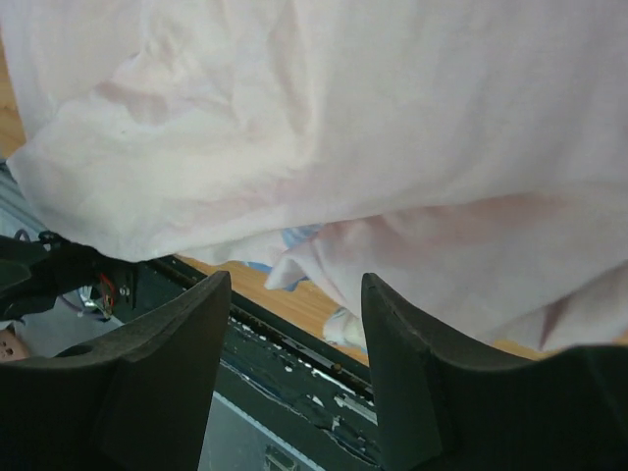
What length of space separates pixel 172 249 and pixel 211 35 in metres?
0.15

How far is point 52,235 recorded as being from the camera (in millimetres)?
518

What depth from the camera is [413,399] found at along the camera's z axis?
0.08m

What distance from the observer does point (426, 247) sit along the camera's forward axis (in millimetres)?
190

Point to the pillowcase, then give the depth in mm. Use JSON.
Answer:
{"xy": [344, 118], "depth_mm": 191}

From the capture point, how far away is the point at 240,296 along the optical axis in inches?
16.51

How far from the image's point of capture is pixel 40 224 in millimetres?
598

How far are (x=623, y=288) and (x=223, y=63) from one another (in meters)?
0.25

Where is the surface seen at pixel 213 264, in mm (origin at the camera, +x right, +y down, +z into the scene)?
(-82, 26, 320)

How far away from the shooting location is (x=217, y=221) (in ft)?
0.84

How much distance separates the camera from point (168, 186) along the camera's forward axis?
0.950ft

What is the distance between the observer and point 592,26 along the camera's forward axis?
0.14m

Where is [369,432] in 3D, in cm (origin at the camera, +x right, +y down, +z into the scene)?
(5.7, 19.4, 36.8)

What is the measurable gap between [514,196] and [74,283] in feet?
1.73

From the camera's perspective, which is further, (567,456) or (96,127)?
(96,127)

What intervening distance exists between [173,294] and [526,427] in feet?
1.54

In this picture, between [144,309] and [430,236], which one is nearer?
[430,236]

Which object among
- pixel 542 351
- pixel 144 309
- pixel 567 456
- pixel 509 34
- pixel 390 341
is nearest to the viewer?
pixel 567 456
